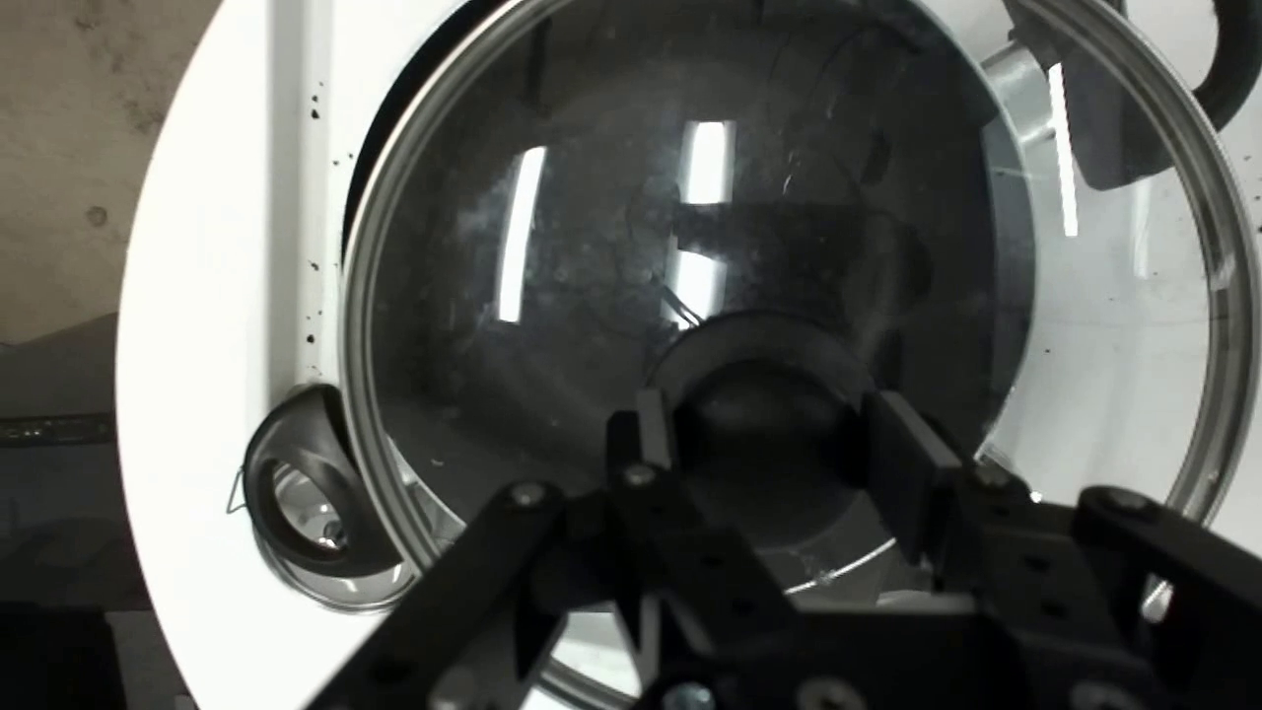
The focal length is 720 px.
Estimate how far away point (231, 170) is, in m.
0.387
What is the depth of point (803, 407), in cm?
16.3
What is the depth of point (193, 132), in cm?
38.5
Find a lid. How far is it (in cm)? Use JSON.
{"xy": [856, 188], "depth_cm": 22.0}
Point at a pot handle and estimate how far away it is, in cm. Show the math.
Position in the image: (300, 437)
Edge pixels: (276, 407), (340, 576)
Size in the image = √((340 − 276)² + (576 − 407)²) = 181 px
Real size ≈ 8.5 cm
Depth = focal length × real size ÷ size in the image = 720 × 8.5 ÷ 181 = 33.8 cm
